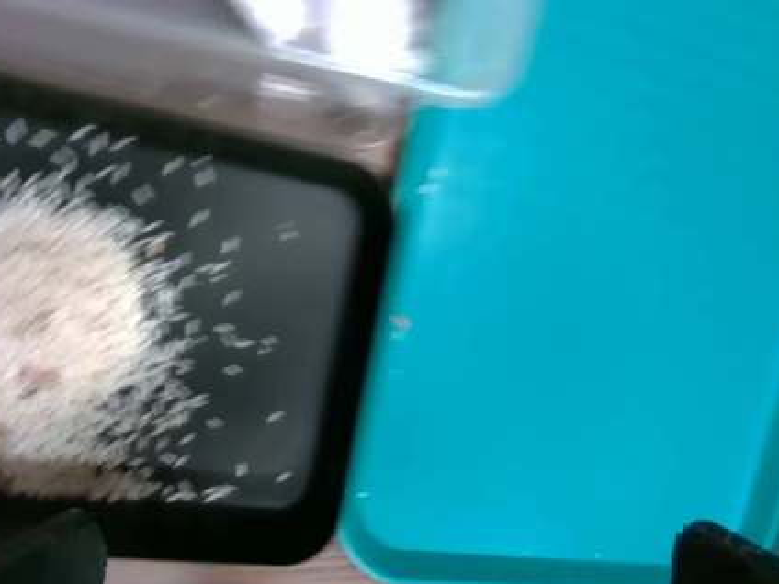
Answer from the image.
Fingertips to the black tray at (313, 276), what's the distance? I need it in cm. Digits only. 21
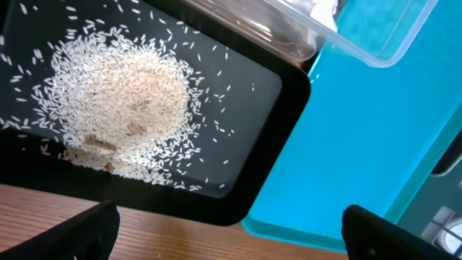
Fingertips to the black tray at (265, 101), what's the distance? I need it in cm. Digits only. 19
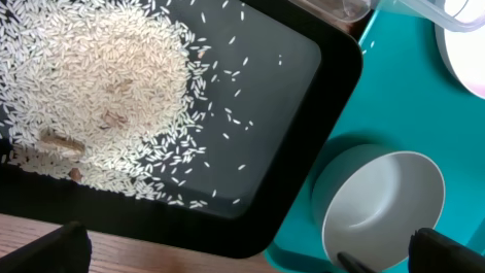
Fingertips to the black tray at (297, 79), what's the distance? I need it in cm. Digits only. 19
